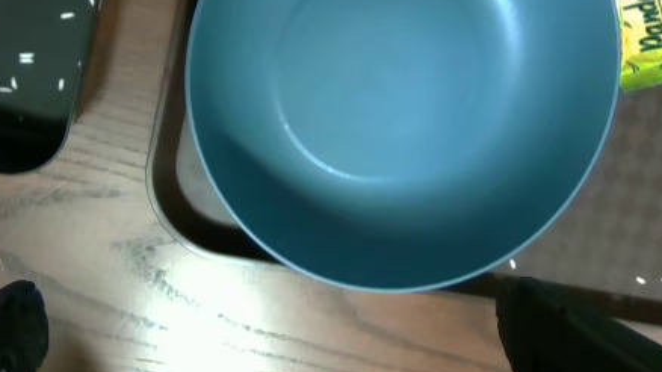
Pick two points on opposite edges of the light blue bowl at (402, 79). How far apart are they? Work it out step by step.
True size ≈ 20.0 cm
Edges: (188, 75), (617, 75)
Apparent size = 617 − 188 = 429 px
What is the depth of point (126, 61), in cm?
25.6
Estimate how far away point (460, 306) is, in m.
0.305
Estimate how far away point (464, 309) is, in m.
0.305
